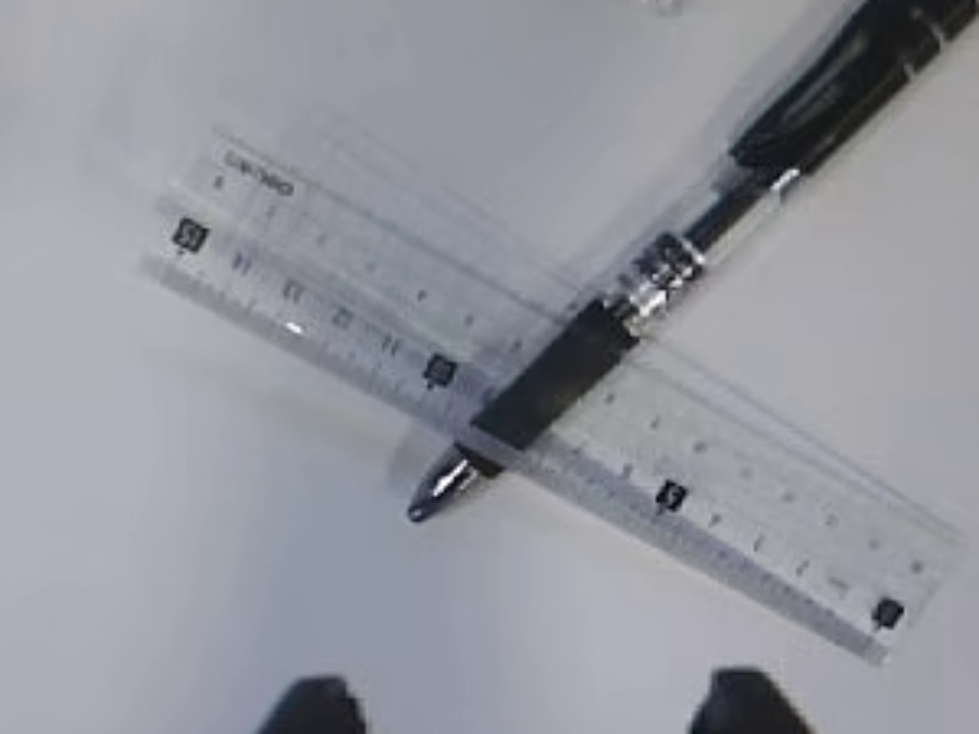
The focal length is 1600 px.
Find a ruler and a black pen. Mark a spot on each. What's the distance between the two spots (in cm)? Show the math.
Ruler: at (399, 298), depth ≈ 29.8 cm
Black pen: at (899, 30), depth ≈ 28.3 cm
Difference across the image ≈ 10.1 cm
Depth difference = 29.8 - 28.3 = 1.5 cm
Straight-line distance = √(difference across the image² + depth difference²) = √(10.1² + 1.5²) = 10.2 cm
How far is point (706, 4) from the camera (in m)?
0.29
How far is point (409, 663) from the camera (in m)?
0.31
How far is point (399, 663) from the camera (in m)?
0.31
